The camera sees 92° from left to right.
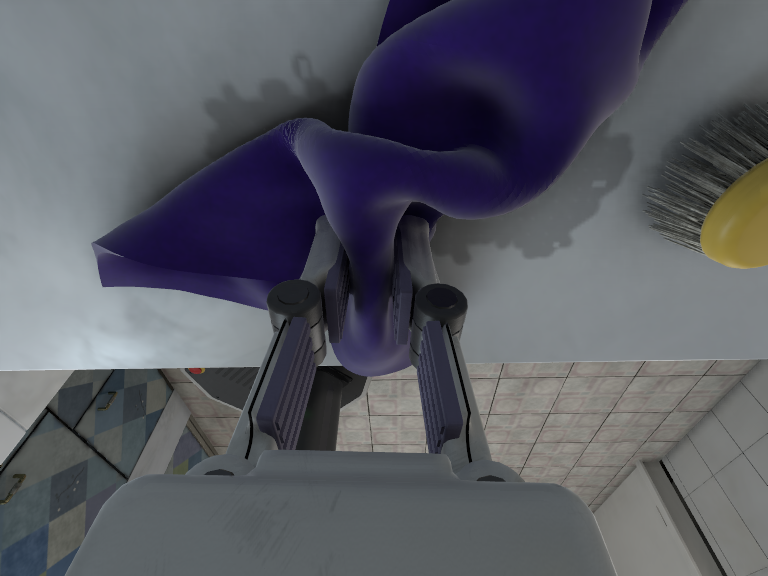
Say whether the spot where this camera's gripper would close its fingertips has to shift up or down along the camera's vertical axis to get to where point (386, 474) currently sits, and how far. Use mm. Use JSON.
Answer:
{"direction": "down", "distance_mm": 38}

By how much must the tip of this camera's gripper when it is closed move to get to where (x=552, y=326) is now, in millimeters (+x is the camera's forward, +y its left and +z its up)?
(56, -92, -29)

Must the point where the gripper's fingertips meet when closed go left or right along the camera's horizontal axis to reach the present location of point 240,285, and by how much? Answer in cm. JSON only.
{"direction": "left", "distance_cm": 6.0}

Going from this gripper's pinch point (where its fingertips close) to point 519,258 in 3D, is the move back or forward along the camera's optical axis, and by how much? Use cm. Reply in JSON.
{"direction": "forward", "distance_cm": 2.8}

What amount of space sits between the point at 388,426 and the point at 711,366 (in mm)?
1348

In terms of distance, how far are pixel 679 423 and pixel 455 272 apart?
85.02 inches

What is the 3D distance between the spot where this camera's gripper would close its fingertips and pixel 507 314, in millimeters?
87

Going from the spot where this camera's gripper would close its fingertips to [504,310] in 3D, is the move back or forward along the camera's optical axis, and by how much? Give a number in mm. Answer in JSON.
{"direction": "forward", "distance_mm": 49}

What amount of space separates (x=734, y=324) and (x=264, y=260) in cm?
23.4

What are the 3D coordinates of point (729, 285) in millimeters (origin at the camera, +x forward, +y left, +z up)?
(174, -162, 1)

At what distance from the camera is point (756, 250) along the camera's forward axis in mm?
118

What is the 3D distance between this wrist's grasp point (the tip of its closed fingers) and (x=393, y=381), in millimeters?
1441

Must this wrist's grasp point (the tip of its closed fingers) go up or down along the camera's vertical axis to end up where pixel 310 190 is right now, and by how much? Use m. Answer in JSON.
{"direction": "up", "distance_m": 0.026}

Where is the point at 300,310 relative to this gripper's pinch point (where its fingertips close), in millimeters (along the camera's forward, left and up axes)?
(-38, 18, -15)

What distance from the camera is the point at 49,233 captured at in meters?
0.156

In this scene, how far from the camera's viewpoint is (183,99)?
12.2cm

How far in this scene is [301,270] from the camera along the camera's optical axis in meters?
0.147

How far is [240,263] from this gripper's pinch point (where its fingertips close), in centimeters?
4.9

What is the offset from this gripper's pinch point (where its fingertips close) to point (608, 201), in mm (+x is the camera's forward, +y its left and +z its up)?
(10, -93, 25)

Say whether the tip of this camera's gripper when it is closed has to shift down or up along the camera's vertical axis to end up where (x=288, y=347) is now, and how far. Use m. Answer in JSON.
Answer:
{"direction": "down", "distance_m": 0.023}
